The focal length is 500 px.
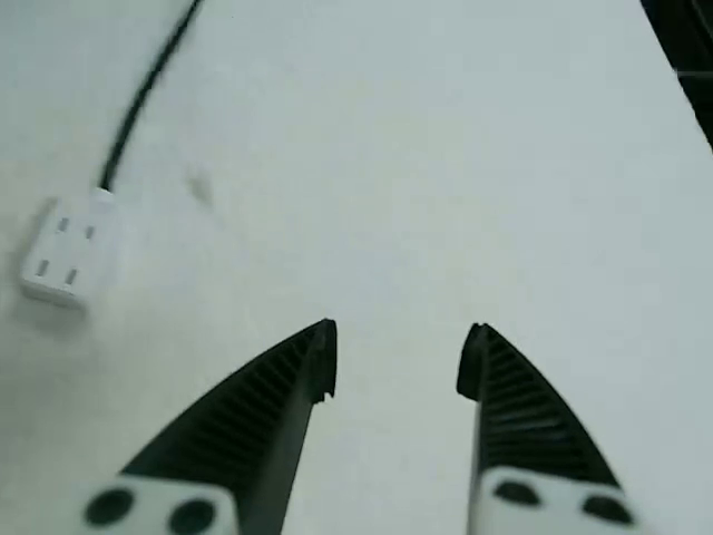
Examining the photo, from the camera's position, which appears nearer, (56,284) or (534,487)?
(534,487)

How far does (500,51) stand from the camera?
34.6 cm

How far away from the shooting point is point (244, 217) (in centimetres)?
27.1

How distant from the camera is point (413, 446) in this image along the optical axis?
26.3 cm

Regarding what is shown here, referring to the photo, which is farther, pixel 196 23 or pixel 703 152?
pixel 703 152

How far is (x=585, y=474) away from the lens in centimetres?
8.1

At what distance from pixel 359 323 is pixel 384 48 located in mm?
177

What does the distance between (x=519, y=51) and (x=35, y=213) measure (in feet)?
1.027

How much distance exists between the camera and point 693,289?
33.1 cm

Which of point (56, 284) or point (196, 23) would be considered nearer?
point (56, 284)

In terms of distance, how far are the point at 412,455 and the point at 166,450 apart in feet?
0.651

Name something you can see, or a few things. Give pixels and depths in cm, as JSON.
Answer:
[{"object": "small white plastic outlet socket", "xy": [68, 252], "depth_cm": 22.7}]

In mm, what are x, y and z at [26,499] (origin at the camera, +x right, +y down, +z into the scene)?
(-138, 102, 214)

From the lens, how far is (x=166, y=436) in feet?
0.292

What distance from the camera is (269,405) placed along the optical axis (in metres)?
0.099

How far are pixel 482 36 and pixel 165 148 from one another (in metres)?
0.223

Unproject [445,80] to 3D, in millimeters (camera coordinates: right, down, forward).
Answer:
(61, -116, 328)

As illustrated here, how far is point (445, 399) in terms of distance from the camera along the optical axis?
27.3 cm
